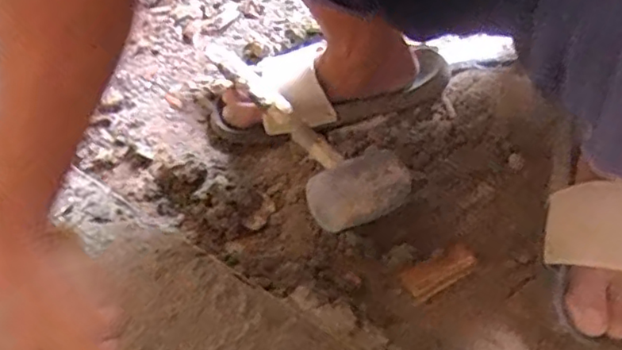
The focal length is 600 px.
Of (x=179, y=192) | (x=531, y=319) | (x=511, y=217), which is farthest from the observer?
(x=179, y=192)

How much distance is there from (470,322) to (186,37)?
0.532 m

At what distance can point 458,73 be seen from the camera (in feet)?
2.297

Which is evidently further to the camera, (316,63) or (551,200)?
(316,63)

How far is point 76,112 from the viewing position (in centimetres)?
37.3

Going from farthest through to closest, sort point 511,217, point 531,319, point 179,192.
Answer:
point 179,192, point 511,217, point 531,319

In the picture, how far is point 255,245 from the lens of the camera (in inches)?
22.86

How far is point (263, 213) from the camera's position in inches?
23.72

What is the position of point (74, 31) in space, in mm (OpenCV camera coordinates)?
(-142, -86, 362)

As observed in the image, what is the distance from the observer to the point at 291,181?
0.637 metres

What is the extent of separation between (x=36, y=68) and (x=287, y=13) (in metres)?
0.511

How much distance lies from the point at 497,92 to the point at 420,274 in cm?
25.2

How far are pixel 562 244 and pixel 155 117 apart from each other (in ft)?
1.503

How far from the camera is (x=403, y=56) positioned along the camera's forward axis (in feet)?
2.228

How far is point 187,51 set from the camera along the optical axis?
0.781 m

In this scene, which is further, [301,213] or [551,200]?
[301,213]

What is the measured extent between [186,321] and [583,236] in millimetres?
338

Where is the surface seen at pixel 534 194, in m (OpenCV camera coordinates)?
(0.213, 0.019, 0.573)

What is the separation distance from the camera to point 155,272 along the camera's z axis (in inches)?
21.30

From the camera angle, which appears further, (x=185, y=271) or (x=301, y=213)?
(x=301, y=213)

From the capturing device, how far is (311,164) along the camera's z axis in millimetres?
646

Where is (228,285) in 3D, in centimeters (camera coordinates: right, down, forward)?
(-7.2, 9.7, 52.8)

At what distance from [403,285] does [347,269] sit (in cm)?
5.3
